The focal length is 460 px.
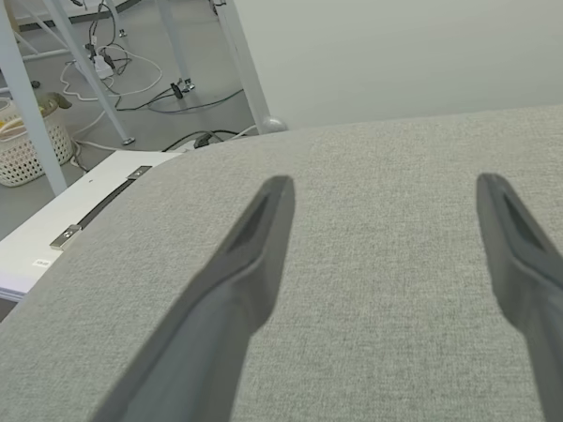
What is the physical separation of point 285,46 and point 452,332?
1.676 feet

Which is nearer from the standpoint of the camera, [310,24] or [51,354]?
[51,354]

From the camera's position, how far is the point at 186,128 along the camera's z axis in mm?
1360

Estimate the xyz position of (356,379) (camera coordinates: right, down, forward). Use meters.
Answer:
(0.033, 0.074, 0.207)

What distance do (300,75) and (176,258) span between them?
409 mm

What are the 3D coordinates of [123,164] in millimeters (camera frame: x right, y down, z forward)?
(-284, -88, 893)

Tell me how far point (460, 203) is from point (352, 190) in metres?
0.076

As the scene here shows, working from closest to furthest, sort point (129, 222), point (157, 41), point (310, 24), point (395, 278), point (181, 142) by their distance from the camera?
point (395, 278)
point (129, 222)
point (310, 24)
point (181, 142)
point (157, 41)

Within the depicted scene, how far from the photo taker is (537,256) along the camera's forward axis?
0.074 meters

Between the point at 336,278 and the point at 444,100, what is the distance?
1.448ft

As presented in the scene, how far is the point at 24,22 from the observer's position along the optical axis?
110.09 inches

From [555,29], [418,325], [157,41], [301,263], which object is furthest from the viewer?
[157,41]

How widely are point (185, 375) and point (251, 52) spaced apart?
0.632 m

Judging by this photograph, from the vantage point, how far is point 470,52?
0.544 metres

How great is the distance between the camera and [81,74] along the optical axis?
2.005 m

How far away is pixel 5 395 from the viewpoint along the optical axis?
279mm

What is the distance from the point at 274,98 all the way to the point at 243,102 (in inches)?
30.03

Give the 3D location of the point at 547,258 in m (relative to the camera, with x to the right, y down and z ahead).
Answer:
(0.045, 0.009, 0.073)

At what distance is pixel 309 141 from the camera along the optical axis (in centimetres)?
40.2

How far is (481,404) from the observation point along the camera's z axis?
18.0 cm

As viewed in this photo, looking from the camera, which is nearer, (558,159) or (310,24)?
(558,159)

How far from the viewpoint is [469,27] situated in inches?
20.63

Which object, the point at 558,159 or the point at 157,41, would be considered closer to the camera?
the point at 558,159
